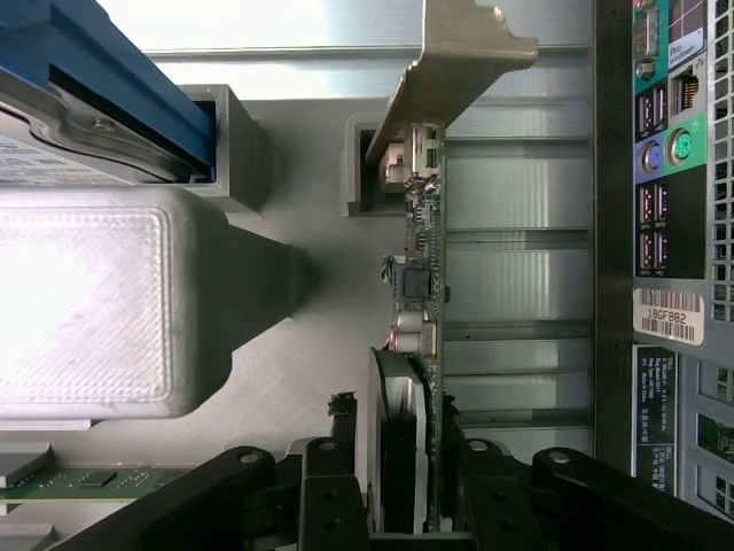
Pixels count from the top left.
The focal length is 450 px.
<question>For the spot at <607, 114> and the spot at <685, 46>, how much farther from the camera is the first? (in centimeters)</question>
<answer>2.8</answer>
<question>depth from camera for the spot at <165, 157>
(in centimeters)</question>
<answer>13.3</answer>
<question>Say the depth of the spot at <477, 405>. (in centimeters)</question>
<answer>19.9</answer>
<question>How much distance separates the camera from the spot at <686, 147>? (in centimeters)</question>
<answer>15.1</answer>
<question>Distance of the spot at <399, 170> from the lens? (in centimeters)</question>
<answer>13.6</answer>
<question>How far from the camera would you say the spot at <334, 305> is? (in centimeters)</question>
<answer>19.4</answer>
